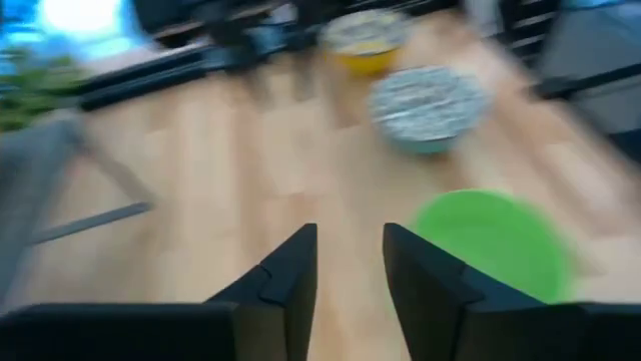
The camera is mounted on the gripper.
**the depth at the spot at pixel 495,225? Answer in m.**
0.294 metres

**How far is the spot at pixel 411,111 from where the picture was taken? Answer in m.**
0.358 metres

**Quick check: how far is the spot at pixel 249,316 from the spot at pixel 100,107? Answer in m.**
0.638 metres

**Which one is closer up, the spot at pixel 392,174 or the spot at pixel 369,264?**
the spot at pixel 369,264

